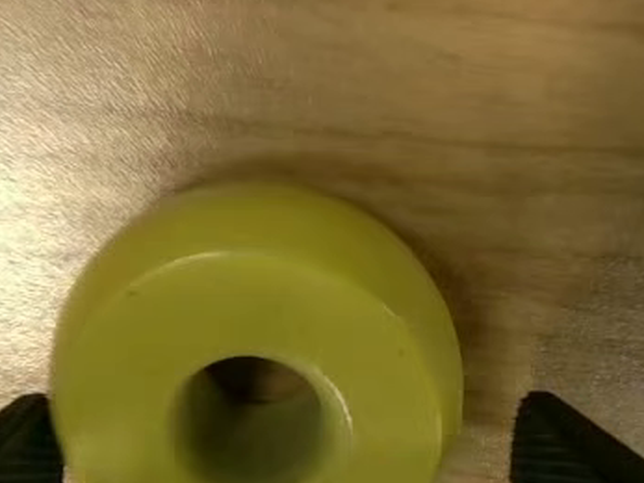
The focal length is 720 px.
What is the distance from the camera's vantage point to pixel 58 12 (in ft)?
0.275

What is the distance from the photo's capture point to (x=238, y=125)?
89 mm

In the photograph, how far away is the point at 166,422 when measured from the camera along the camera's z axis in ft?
0.267

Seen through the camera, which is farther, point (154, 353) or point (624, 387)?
point (624, 387)

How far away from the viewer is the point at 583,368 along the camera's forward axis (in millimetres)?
100

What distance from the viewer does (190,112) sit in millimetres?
88

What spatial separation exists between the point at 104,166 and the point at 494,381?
0.194ft

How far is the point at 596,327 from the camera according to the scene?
98 millimetres

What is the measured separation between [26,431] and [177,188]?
0.034 metres

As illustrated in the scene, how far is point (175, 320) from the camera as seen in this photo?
76 mm

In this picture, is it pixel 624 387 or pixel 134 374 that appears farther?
pixel 624 387

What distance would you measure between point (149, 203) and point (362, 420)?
0.038m

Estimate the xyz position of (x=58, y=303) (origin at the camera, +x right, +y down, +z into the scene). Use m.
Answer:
(-0.036, 0.008, 0.098)

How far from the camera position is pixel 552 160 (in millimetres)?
90

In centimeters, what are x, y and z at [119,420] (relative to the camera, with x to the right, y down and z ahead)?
(-2.2, 2.0, 8.0)

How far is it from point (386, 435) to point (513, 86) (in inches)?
1.70

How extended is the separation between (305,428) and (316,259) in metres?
0.025

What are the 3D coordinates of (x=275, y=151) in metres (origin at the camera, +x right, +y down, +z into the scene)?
(-0.006, -0.011, 0.090)

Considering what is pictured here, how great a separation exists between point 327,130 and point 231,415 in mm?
38

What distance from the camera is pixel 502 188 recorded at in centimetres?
9.1
